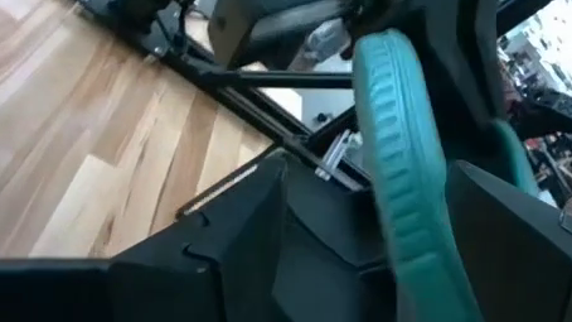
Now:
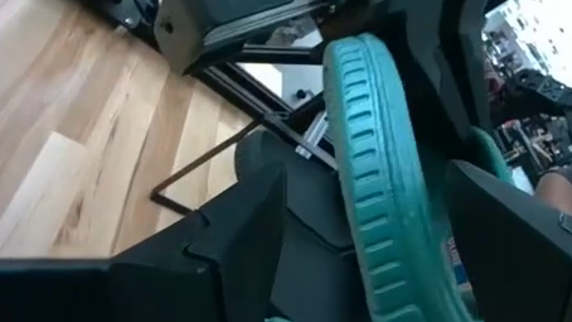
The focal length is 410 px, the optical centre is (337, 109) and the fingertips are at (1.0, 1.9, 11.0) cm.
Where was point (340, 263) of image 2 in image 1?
[358, 283]
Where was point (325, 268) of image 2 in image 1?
[343, 288]
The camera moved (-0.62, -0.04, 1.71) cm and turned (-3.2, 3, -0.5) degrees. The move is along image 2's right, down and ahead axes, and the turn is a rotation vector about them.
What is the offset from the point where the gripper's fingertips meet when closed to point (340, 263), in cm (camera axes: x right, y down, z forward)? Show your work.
In image 1: (358, 283)
Lens distortion: small
With the camera's turn undone = (358, 283) rotated by (3.2, -3, 0.5) degrees = (335, 256)
Shift in y = 256 - 263 = -7 px, too small to triangulate
Depth ~ 35.4 cm
Right of the camera = (x - centre x) * depth / focal length = (340 - 337) * 35.4 / 410 = 0.3 cm
Down from the camera = (y - centre y) * depth / focal length = (263 - 109) * 35.4 / 410 = 13.3 cm
Offset = (right, down, depth) - fingertips = (0.3, 13.3, 35.4) - (1.0, 1.9, 11.0) = (-0.7, 11.4, 24.4) cm
Would closing now pinch that exact spot? no
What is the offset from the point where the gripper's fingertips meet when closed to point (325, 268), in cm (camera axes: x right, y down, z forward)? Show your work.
In image 1: (343, 288)
Lens distortion: small
With the camera's turn undone = (343, 288) rotated by (3.2, -3, 0.5) degrees = (320, 261)
Shift in y = 261 - 268 = -7 px, too small to triangulate
Depth ~ 33.4 cm
Right of the camera = (x - centre x) * depth / focal length = (325 - 337) * 33.4 / 410 = -1.0 cm
Down from the camera = (y - centre y) * depth / focal length = (268 - 109) * 33.4 / 410 = 13.0 cm
Offset = (right, down, depth) - fingertips = (-1.0, 13.0, 33.4) - (1.0, 1.9, 11.0) = (-2.0, 11.1, 22.4) cm
Would closing now pinch that exact spot? no
